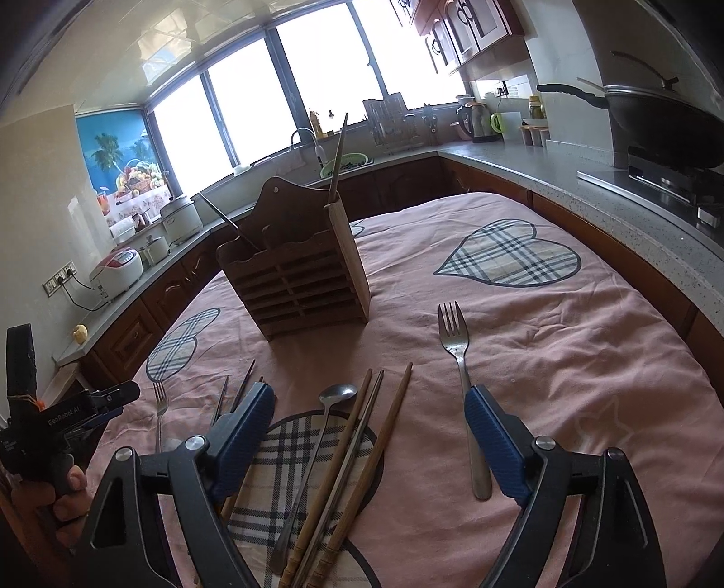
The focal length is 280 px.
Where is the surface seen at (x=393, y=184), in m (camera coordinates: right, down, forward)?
(0.138, -0.670, 1.373)

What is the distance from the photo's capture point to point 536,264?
296 mm

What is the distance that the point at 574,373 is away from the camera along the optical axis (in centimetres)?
16.8

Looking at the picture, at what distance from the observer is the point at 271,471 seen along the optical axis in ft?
0.631

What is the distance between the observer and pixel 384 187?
138.3cm

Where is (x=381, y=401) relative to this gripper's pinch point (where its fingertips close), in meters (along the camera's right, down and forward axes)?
(0.011, 0.040, 0.093)

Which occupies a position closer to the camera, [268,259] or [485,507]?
[485,507]

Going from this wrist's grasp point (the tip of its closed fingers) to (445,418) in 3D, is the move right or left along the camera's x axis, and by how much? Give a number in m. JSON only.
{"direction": "right", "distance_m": 0.057}

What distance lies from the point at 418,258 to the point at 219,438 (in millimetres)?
377

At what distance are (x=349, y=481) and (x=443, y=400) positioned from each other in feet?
0.309

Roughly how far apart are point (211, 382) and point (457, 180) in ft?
3.929

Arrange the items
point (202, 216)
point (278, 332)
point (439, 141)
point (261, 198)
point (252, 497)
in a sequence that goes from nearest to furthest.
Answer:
point (252, 497), point (261, 198), point (278, 332), point (439, 141), point (202, 216)

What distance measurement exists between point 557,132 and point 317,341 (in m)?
1.002

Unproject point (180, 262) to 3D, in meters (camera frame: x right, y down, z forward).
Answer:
(-1.007, -0.258, 1.234)

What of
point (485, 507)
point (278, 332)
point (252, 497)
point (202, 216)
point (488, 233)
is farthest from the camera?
point (202, 216)

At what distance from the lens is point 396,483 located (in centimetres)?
16.2

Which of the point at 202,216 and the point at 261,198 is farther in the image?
the point at 202,216

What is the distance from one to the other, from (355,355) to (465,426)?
13.5cm

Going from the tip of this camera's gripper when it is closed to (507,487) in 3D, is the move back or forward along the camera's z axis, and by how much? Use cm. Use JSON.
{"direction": "back", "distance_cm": 6.7}

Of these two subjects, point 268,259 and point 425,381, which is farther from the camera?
point 268,259

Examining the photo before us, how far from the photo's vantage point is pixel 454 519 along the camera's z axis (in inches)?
5.08

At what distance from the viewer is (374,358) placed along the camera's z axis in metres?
0.269

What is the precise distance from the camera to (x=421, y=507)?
0.468 ft

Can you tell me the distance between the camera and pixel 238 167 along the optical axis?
1.856 metres

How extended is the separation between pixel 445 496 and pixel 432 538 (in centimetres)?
3.1

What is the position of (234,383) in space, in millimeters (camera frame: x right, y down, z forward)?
(-158, 87, 296)

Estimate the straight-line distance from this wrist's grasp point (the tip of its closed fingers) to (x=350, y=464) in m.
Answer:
0.095
